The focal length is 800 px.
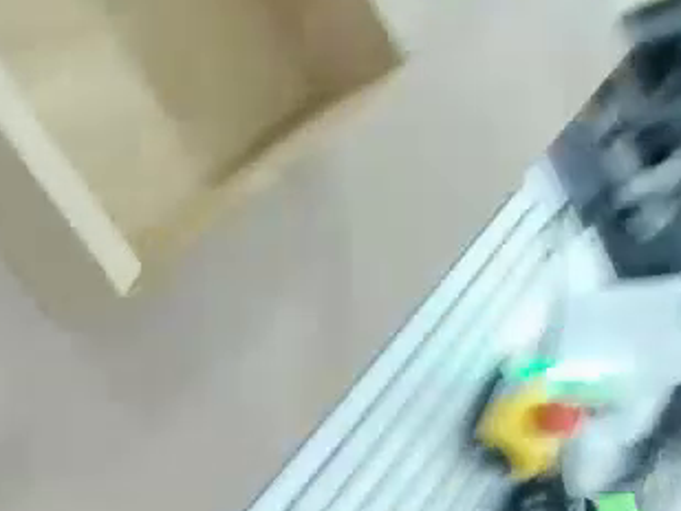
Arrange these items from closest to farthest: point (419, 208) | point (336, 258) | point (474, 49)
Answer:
point (336, 258) → point (419, 208) → point (474, 49)

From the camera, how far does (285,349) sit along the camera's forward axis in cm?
48.1

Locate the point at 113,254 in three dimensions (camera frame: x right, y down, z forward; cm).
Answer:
(-9.3, -0.1, 32.0)

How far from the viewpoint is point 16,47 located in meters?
0.387

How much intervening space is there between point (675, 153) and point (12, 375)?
102.01 inches

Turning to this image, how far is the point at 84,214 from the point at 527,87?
0.492 m

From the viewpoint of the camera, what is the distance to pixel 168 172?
0.441 meters

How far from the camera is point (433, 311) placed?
773 millimetres

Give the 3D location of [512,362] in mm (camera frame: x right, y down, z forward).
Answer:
(186, 115, 846)

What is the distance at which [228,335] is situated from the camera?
0.454 meters

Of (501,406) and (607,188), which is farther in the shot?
(607,188)

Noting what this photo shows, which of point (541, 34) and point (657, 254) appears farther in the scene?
point (657, 254)

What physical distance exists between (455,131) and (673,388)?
1.369 feet

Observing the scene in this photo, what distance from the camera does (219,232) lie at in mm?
459

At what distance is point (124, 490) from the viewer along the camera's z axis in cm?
39.6

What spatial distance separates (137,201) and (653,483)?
2.783 feet

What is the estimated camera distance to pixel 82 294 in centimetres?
34.6

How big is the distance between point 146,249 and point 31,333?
2.88 inches

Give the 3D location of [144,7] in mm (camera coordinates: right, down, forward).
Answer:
(-114, -145, 442)

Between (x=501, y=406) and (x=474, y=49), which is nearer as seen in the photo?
(x=474, y=49)

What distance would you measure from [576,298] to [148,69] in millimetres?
607

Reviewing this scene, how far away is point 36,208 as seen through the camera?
32.1 centimetres

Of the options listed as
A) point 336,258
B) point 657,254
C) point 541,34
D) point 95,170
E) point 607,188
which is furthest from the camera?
point 607,188
